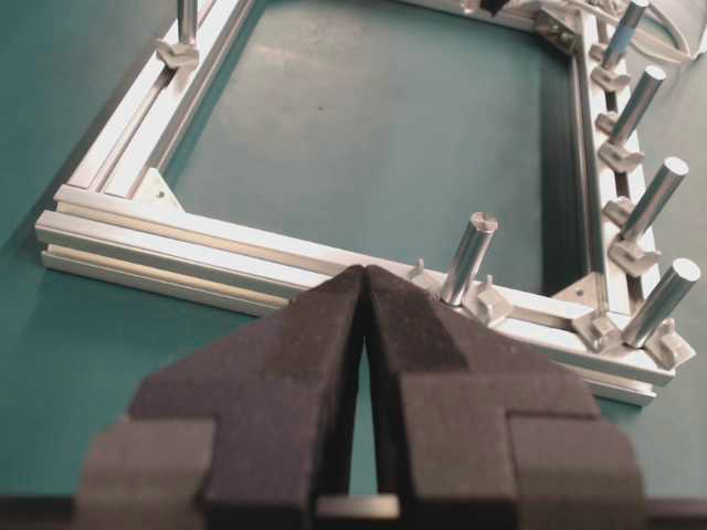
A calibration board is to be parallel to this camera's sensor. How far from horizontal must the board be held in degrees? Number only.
42

